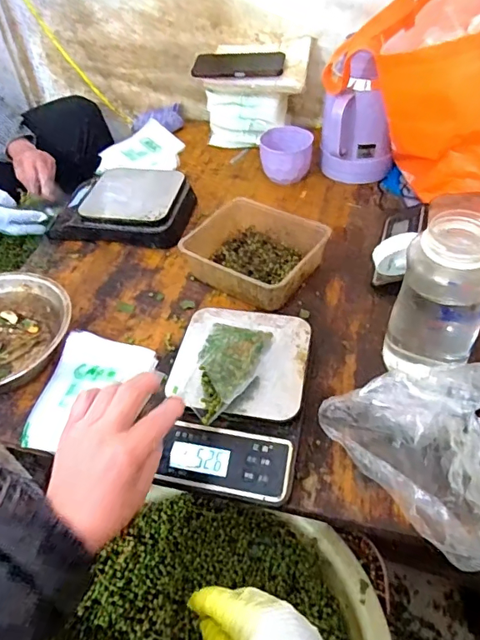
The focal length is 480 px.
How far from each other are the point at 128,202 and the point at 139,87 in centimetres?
44.7

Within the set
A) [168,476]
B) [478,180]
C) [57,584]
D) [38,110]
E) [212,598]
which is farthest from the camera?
[38,110]

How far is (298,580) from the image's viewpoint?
0.528 metres

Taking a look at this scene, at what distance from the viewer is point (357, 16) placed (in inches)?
32.25

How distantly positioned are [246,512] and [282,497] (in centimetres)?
12.5

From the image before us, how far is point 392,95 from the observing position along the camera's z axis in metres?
0.647

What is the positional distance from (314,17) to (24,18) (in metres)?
0.604

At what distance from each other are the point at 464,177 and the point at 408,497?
46.8 centimetres

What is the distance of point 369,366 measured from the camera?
1.885 feet

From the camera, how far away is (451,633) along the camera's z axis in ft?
2.392

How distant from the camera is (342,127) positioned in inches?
30.03

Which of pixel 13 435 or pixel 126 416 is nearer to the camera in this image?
pixel 126 416

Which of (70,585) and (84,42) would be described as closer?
(70,585)

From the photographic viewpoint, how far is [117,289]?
70.3 centimetres

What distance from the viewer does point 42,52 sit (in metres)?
1.028

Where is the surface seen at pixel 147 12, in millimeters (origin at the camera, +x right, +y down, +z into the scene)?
(-176, -589, 911)

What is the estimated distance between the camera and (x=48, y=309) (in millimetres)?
645

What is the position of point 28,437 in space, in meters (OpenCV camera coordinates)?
(-0.234, 0.130, 0.526)

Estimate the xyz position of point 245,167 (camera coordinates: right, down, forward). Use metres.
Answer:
(0.010, -0.291, 0.905)

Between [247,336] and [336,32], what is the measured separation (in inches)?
25.59

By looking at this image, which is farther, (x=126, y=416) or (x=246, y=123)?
(x=246, y=123)

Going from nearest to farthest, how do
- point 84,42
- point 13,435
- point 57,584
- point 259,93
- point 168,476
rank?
point 57,584 → point 168,476 → point 13,435 → point 259,93 → point 84,42

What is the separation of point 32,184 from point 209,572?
2.425 feet
